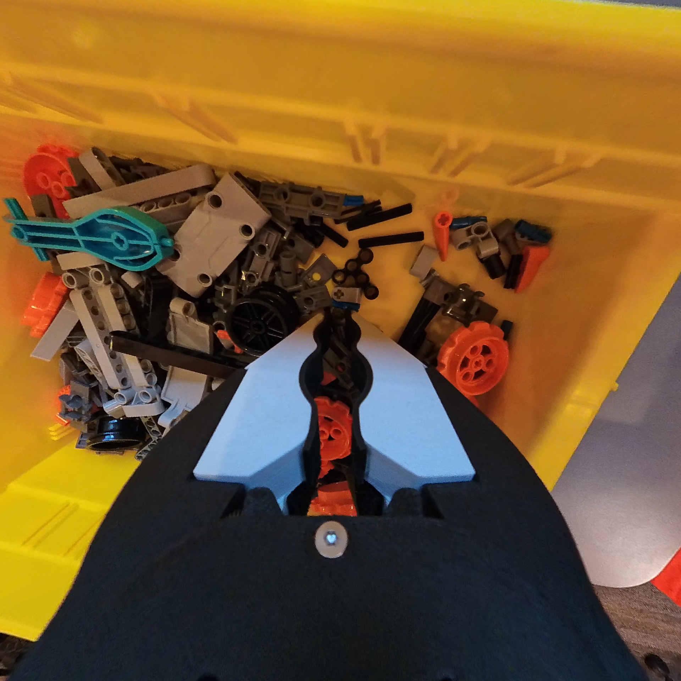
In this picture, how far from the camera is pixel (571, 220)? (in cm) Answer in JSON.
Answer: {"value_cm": 10.8}
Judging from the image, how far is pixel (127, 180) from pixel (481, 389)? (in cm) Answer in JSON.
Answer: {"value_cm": 20.4}
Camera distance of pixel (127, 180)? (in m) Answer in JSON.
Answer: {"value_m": 0.141}
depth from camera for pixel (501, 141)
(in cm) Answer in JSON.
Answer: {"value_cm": 6.3}
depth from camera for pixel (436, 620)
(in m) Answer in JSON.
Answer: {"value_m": 0.041}
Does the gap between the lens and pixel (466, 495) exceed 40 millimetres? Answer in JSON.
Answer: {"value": true}
